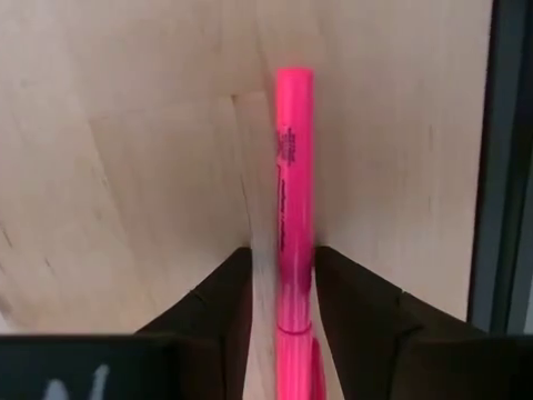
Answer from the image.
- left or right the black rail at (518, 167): right
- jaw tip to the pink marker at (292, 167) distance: 33 mm
